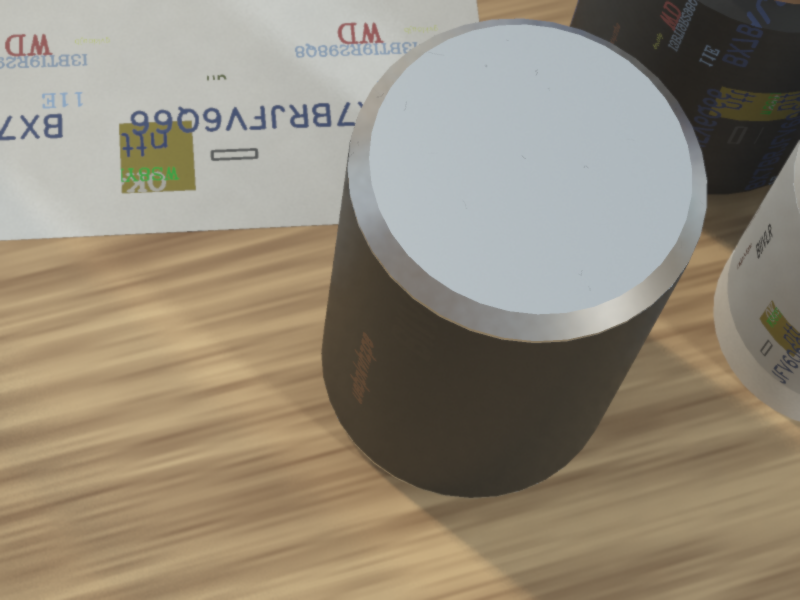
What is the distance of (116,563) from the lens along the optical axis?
0.446m

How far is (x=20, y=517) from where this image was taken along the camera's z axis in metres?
0.449

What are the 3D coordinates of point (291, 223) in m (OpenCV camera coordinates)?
(-0.028, -0.020, 0.487)

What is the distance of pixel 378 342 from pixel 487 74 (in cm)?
6.2

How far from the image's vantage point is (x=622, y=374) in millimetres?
415

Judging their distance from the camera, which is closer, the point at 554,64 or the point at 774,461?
the point at 554,64

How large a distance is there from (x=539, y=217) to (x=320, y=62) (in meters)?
0.153

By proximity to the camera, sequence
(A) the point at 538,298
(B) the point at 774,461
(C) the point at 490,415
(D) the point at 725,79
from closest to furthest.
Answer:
(A) the point at 538,298 → (C) the point at 490,415 → (D) the point at 725,79 → (B) the point at 774,461

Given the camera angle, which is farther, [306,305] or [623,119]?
[306,305]

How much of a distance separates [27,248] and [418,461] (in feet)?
0.390

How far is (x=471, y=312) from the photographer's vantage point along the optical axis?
14.27 inches

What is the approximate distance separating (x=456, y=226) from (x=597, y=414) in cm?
8.5

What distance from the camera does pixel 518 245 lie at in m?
0.367

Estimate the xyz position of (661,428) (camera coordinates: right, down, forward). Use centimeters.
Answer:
(6.7, 3.3, 47.3)

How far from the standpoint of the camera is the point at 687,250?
14.70 inches

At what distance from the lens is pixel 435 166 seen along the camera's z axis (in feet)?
1.222

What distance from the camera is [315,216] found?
1.601 feet
